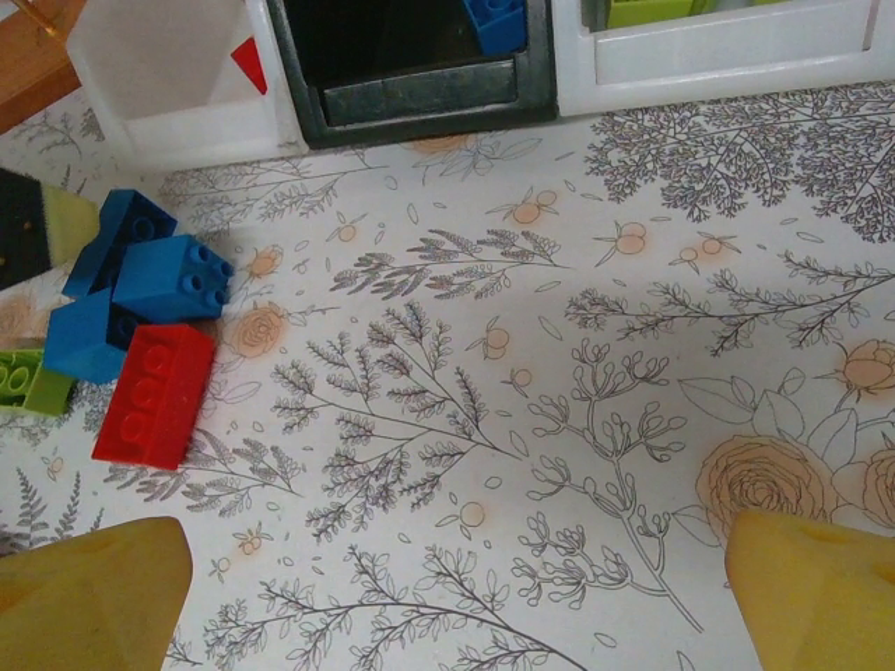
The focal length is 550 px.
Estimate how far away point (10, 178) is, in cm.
20.9
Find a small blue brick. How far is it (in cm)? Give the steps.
Position in the image: (172, 280)
Edges: (122, 264), (226, 295)
Apparent span = √((226 - 122)² + (295 - 264)²) = 109 px
Physical span ≈ 5.2 cm
Depth = focal length · physical span / apparent span = 550 · 5.2 / 109 = 26.2 cm
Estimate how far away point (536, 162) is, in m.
0.251
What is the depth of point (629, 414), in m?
0.197
